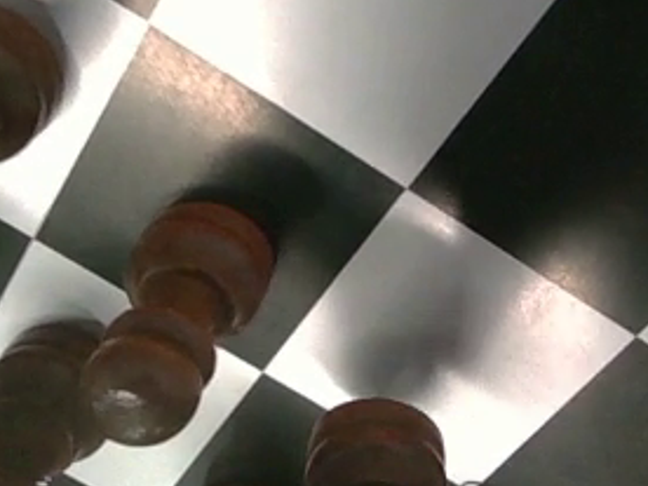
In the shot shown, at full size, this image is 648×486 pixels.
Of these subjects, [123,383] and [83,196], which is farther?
[83,196]

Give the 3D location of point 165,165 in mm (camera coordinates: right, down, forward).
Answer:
(-17, -9, 102)

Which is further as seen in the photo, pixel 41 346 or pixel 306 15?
pixel 41 346

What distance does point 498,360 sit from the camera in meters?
0.11

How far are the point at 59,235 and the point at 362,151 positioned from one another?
0.124ft

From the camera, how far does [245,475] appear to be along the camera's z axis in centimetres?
12.4

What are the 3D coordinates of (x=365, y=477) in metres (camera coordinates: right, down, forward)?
(0.004, 0.025, 0.098)

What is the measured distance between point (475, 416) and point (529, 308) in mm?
17

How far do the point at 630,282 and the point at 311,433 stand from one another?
4.0cm

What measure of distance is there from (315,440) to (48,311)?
0.04 meters

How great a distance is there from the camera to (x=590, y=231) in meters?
0.10

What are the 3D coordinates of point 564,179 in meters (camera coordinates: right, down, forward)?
(0.025, -0.007, 0.094)

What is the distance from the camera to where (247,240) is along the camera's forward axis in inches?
3.99

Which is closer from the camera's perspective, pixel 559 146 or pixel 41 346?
pixel 559 146

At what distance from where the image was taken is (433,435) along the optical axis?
0.338 feet

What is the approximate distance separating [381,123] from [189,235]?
0.077 ft

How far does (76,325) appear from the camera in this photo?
0.12m

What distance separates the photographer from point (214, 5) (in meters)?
0.09

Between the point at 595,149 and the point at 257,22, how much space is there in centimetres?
3.6

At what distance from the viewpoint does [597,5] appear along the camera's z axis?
8.5 cm

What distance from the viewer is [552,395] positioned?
0.11 metres
